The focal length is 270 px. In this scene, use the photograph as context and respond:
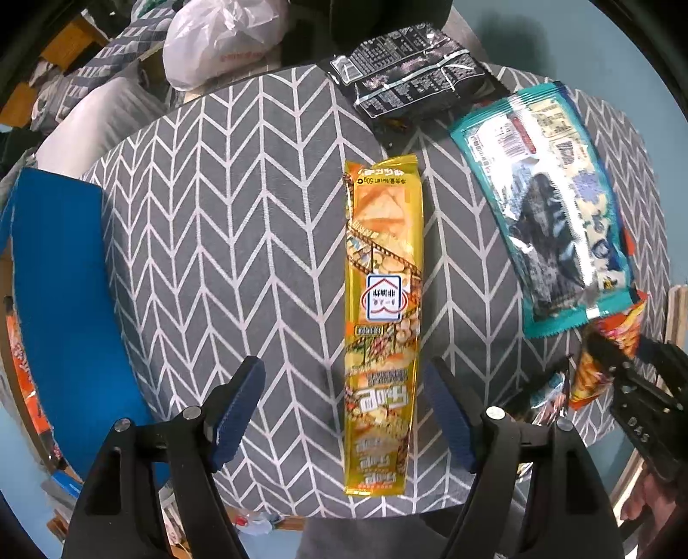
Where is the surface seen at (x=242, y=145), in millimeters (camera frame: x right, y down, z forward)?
(-73, -105, 162)

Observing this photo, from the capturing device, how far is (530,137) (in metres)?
0.112

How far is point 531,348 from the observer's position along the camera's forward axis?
0.157 m

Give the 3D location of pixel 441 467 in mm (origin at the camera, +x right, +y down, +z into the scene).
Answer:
(80, 144, 167)

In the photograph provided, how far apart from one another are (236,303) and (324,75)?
184 mm

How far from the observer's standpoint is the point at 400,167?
129 millimetres

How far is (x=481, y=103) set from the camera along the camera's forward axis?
0.408 feet

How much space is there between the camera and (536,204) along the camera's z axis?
0.122 m

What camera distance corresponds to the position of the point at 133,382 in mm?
178

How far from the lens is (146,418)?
0.177 meters

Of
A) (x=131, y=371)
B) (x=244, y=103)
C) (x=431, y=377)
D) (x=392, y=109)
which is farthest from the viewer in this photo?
(x=131, y=371)

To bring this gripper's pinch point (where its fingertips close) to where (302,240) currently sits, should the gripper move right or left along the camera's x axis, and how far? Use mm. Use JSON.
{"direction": "left", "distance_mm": 25}

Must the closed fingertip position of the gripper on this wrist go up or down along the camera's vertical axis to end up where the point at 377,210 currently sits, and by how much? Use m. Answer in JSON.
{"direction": "up", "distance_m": 0.075}

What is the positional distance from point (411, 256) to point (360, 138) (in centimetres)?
9.2

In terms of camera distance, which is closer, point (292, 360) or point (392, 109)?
point (392, 109)

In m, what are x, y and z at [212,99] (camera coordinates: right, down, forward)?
(-0.111, -0.161, 0.161)

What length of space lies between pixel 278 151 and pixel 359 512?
0.303 meters

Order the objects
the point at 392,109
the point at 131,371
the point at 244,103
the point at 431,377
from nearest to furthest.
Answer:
1. the point at 431,377
2. the point at 392,109
3. the point at 244,103
4. the point at 131,371

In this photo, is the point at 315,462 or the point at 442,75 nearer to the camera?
the point at 442,75

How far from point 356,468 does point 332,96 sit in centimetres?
25.7

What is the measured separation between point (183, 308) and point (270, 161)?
125 millimetres

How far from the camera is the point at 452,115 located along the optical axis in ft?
0.479

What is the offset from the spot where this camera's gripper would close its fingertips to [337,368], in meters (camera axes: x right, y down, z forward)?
(-0.003, 0.017, 0.037)

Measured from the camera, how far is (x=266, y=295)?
6.60 inches

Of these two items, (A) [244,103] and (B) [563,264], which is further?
(A) [244,103]

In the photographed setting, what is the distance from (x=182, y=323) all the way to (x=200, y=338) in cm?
2.0

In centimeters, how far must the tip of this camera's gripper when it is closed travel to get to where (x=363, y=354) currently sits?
1.2
